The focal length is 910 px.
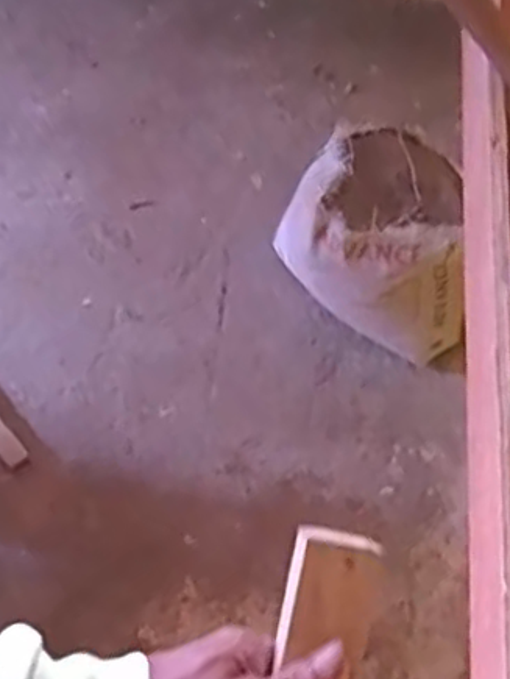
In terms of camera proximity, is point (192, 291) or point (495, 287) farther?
point (192, 291)

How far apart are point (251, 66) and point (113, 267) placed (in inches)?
22.59

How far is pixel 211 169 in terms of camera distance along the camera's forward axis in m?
1.810

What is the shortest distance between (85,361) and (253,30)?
876mm

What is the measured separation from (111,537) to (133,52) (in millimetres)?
1067

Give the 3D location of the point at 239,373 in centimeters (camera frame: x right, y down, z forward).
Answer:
(-2.5, 5.9, 154.1)

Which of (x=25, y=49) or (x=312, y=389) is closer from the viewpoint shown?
(x=312, y=389)

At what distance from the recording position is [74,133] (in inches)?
72.55

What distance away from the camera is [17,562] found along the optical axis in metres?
1.372

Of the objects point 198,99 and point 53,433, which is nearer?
point 53,433

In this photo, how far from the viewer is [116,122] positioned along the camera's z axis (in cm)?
186.8

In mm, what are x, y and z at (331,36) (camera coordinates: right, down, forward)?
(167, -644, 2001)

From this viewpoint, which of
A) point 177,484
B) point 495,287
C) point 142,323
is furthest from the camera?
point 142,323

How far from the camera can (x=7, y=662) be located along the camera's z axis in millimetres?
377

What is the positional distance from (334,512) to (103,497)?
36.2 centimetres

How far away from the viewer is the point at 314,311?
1.618m

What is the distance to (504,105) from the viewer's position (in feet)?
2.715

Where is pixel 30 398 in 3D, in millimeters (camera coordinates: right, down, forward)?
(-362, 99, 1516)

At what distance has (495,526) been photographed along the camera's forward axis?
2.039ft

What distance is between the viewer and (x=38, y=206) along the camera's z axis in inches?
68.05

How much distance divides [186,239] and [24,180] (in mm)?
317

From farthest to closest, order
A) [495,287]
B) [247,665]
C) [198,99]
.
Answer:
[198,99] > [495,287] > [247,665]

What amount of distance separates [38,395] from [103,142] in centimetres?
56.7
